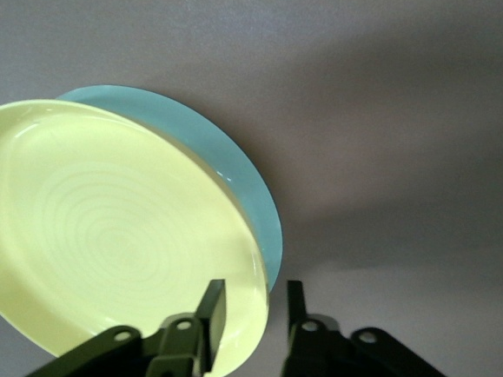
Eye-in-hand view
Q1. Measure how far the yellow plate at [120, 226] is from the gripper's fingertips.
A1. 0.092 meters

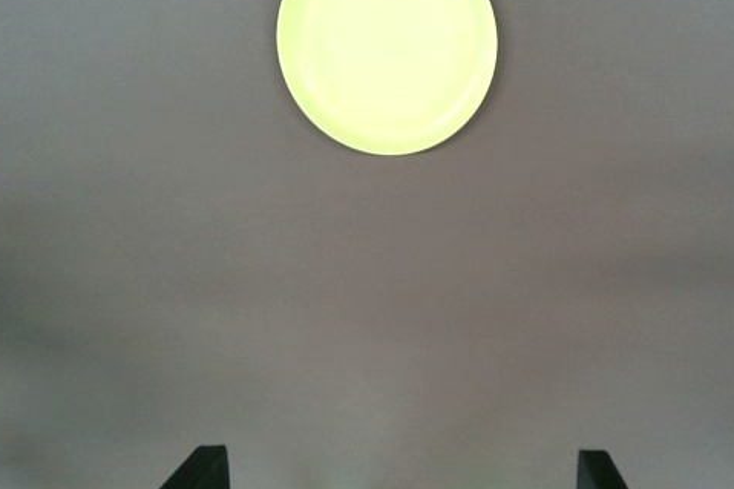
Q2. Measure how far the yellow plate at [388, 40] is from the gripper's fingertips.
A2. 0.420 meters

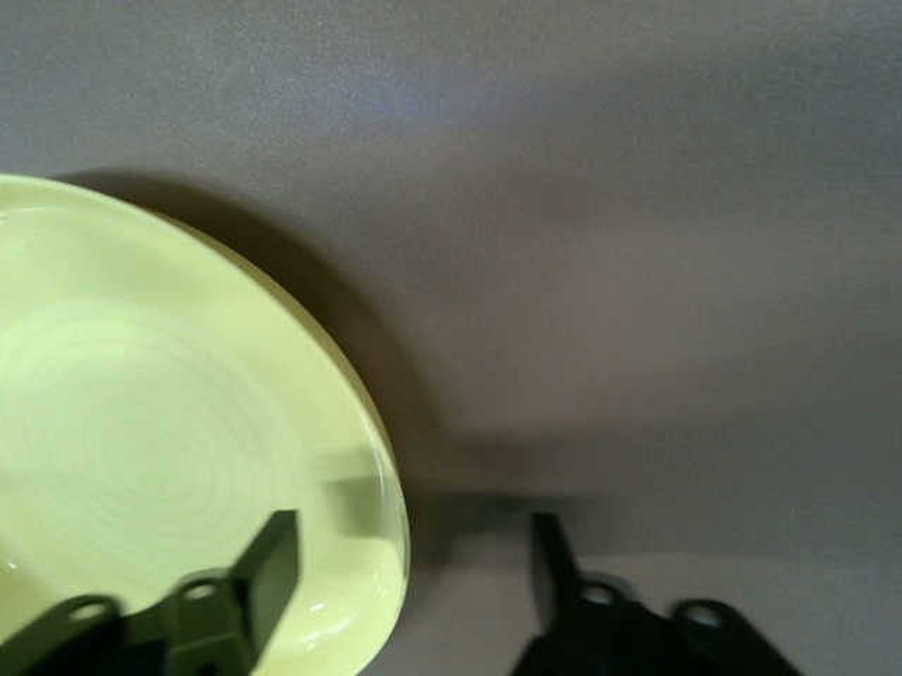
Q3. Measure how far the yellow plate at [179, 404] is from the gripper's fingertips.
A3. 0.080 meters

